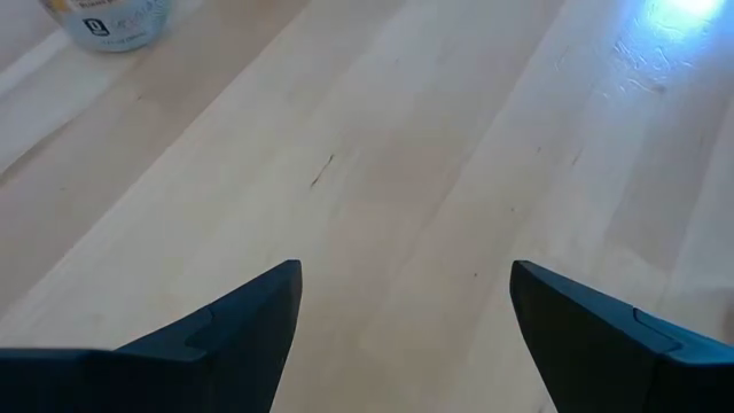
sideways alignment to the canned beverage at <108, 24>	Left: 14.3 centimetres
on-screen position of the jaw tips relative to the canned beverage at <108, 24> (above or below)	Below
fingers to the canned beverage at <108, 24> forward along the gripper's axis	11.0 centimetres
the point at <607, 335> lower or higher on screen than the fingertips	Lower
